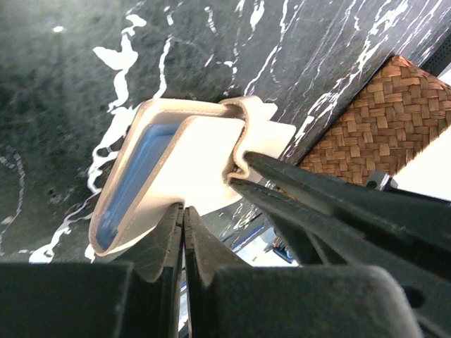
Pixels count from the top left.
the woven basket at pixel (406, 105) left/right from fingers: 21 cm right.
the woven basket forward separation from the fingertips along the tool axis: 14 cm.
